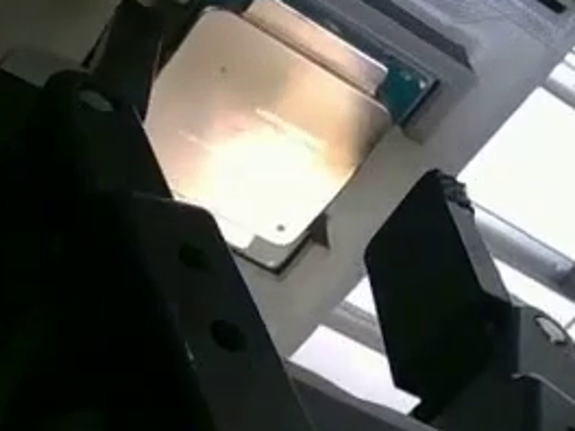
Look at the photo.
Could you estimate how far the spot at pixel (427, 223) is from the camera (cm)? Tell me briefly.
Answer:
It's about 14.6 centimeters away.
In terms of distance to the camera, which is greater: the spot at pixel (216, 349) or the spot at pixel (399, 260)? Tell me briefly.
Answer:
The spot at pixel (399, 260).
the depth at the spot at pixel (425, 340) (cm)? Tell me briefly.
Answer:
Maybe 13.2 centimeters.
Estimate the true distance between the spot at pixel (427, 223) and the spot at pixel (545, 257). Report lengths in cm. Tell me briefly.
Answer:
I get 7.3 centimeters.
